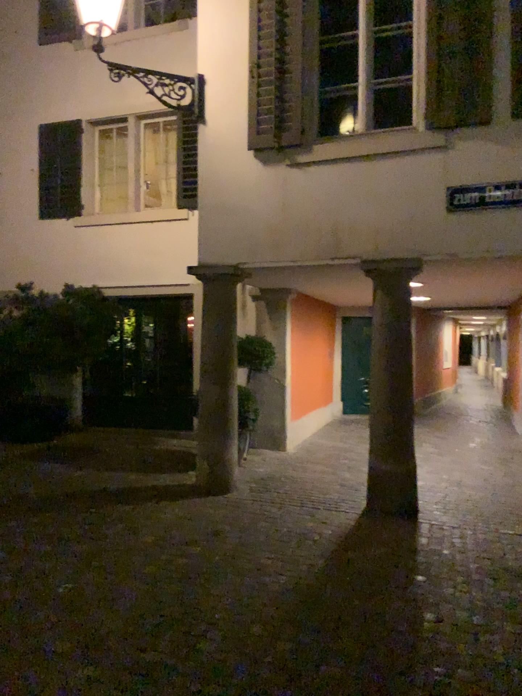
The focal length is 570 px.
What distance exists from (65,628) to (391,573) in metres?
2.00

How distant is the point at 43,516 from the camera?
4.55m

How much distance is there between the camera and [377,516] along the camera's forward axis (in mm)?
4727

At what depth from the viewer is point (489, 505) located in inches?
194

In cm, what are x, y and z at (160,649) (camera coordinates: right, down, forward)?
(-48, 151, 280)

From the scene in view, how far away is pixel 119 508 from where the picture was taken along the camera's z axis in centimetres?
487

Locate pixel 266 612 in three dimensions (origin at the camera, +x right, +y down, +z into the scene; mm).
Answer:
(36, 1505, 3184)

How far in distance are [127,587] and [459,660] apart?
1880 millimetres

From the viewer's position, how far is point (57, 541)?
4.11 metres

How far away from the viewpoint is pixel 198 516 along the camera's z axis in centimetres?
474

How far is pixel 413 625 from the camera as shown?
3.08 m

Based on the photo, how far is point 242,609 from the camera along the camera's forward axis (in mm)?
3211

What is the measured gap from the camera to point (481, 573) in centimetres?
373

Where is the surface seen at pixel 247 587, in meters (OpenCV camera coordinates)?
(-0.08, 1.50, 3.48)
